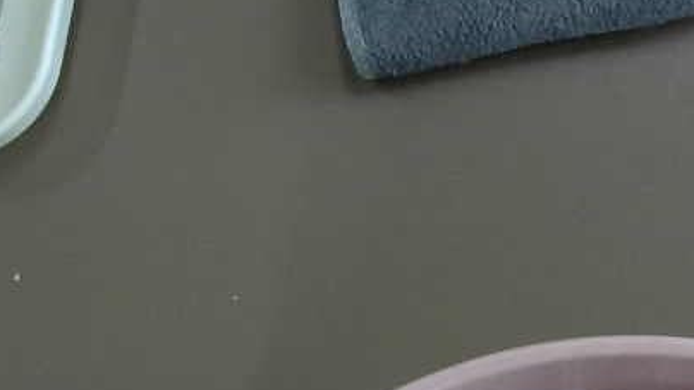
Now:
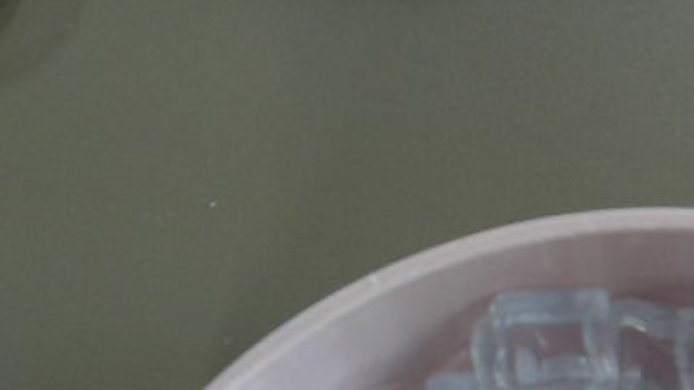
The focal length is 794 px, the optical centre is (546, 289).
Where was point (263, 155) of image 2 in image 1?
[280, 251]
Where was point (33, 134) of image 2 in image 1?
[71, 236]
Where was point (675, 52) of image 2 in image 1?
[653, 147]
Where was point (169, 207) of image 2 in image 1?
[195, 300]
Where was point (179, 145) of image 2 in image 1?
[204, 243]
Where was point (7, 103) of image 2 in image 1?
[47, 209]
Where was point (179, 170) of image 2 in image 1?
[204, 267]
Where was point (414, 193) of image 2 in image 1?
[418, 282]
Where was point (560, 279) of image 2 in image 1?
[544, 387]
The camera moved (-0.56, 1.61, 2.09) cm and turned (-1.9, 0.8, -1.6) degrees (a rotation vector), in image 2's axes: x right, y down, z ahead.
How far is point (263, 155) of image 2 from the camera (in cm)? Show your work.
In image 1: (280, 251)
Lens distortion: small
Without the rotation = (280, 251) rotated by (1.9, -0.8, 1.6) degrees = (269, 217)
Shift in y = 217 - 155 = 62 px
Pixels from centre = 217 - 289 = -72 px
Depth = (focal length * move down - pixels from centre * move ahead) / shift = (794 * 1.61 - (-72) * 2.09) / 62 = (1278.34 - (-150.48)) / 62 = 1428.82 / 62 = 23.0 cm
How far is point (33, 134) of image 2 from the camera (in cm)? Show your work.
In image 1: (71, 236)
Lens distortion: small
Without the rotation = (71, 236) rotated by (1.9, -0.8, 1.6) degrees = (56, 195)
Shift in y = 195 - 134 = 61 px
Pixels from centre = 195 - 289 = -94 px
Depth = (focal length * move down - pixels from centre * move ahead) / shift = (794 * 1.61 - (-94) * 2.09) / 61 = (1278.34 - (-196.46)) / 61 = 1474.8 / 61 = 24.2 cm
